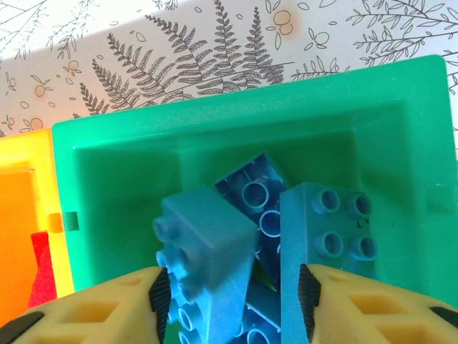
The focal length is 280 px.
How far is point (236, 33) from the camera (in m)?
0.16
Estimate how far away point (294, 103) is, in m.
0.08
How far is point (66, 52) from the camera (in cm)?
18.9
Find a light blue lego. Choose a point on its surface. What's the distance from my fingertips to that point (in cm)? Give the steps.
Where the fingertips would meet: pixel (234, 278), depth ≈ 9.3 cm
Light blue lego: pixel (209, 238), depth ≈ 10.2 cm
Forward = object depth - fingertip depth = 10.2 - 9.3 = 0.9 cm
Right of the fingertips ≈ -0.9 cm
Down from the fingertips ≈ -1.1 cm
Total distance = √(forward² + right² + down²) = √(0.9² + (-0.9)² + (-1.1)²) = 1.7 cm
